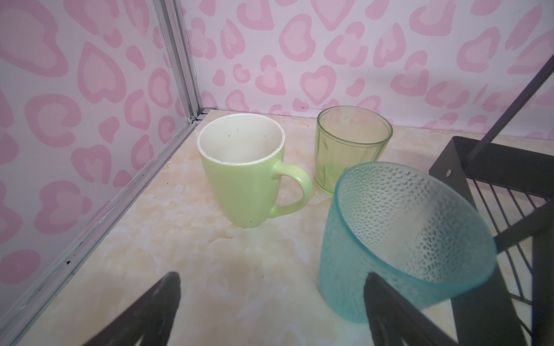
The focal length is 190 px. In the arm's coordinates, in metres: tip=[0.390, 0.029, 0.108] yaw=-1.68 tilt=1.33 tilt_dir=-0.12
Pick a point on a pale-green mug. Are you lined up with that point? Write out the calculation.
Pale-green mug: at (241, 142)
Spot straight below the gripper: (266, 338)
Offset right in the image ≈ -0.029 m
Offset up in the image ≈ 0.159 m
Image right, in the arm's axes = (cos(yaw), sin(yaw)) = (cos(-1.68), sin(-1.68)) = (-0.109, -0.994)
Image up, in the arm's axes = (-sin(yaw), cos(yaw)) = (0.994, -0.109)
Move = offset right * image right + offset up * image up = -0.029 * (-0.109, -0.994) + 0.159 * (0.994, -0.109) = (0.161, 0.011) m
Target = tip + move = (0.390, 0.029) + (0.161, 0.011) = (0.551, 0.040) m
Length of the move = sqrt(0.161^2 + 0.011^2) = 0.161 m
Lined up (within 0.02 m)? 0.161 >= 0.02, so no
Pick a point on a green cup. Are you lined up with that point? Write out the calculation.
Green cup: at (366, 130)
Spot straight below the gripper: (266, 338)
Offset right in the image ≈ 0.134 m
Offset up in the image ≈ 0.191 m
Image right, in the arm's axes = (cos(yaw), sin(yaw)) = (cos(-1.68), sin(-1.68)) = (-0.109, -0.994)
Image up, in the arm's axes = (-sin(yaw), cos(yaw)) = (0.994, -0.109)
Move = offset right * image right + offset up * image up = 0.134 * (-0.109, -0.994) + 0.191 * (0.994, -0.109) = (0.175, -0.154) m
Target = tip + move = (0.390, 0.029) + (0.175, -0.154) = (0.565, -0.125) m
Length of the move = sqrt(0.175^2 + (-0.154)^2) = 0.233 m
Lined up (within 0.02 m)? 0.233 >= 0.02, so no
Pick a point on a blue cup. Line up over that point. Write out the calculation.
Blue cup: at (404, 229)
Spot straight below the gripper: (266, 338)
Offset right in the image ≈ 0.111 m
Offset up in the image ≈ 0.050 m
Image right, in the arm's axes = (cos(yaw), sin(yaw)) = (cos(-1.68), sin(-1.68)) = (-0.109, -0.994)
Image up, in the arm's axes = (-sin(yaw), cos(yaw)) = (0.994, -0.109)
Move = offset right * image right + offset up * image up = 0.111 * (-0.109, -0.994) + 0.050 * (0.994, -0.109) = (0.038, -0.116) m
Target = tip + move = (0.390, 0.029) + (0.038, -0.116) = (0.428, -0.087) m
Length of the move = sqrt(0.038^2 + (-0.116)^2) = 0.122 m
Lined up before the move (within 0.02 m)? 0.122 >= 0.02, so no
